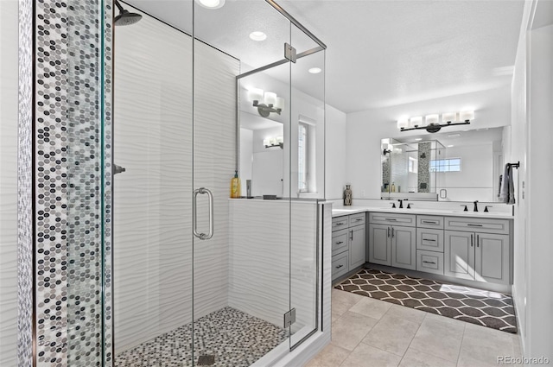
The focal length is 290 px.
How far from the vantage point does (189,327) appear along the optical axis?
1822 mm

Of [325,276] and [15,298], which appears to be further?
[325,276]

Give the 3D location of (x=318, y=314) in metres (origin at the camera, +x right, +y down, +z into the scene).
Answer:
(0.33, 1.02, 2.23)

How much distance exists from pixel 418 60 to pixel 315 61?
1.24 m

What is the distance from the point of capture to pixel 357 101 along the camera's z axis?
4.37 m

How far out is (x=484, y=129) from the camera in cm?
389

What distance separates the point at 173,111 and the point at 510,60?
328 cm

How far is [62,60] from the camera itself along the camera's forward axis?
83 cm

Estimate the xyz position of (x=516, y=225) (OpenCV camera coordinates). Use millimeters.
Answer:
(2308, 408, 2766)

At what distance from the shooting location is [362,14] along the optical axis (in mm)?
2150

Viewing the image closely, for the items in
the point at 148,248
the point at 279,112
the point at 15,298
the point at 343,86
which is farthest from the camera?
the point at 343,86

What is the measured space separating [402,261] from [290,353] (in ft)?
8.34

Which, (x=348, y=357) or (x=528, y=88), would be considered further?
(x=348, y=357)

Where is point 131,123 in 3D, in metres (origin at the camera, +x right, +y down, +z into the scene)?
(-0.84, -0.34, 1.66)

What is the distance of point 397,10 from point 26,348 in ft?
8.91

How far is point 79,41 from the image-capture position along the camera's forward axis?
0.86 metres

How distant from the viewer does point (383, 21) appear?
2.24m

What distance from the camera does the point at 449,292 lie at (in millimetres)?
3322

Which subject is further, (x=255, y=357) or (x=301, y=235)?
(x=301, y=235)

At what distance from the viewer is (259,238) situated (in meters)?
2.12

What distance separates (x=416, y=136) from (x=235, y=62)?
346cm

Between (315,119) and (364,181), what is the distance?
2690 millimetres

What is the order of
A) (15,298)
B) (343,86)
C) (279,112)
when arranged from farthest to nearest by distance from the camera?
(343,86), (279,112), (15,298)
